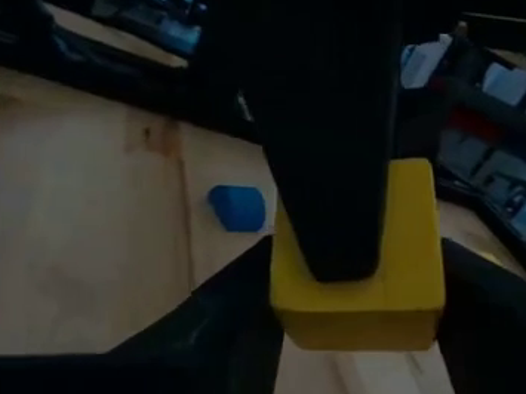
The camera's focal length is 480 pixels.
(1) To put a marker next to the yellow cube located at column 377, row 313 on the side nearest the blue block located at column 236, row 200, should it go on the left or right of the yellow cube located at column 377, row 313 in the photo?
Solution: left
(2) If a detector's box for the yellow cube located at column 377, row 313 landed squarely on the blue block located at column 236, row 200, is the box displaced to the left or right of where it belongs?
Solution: left
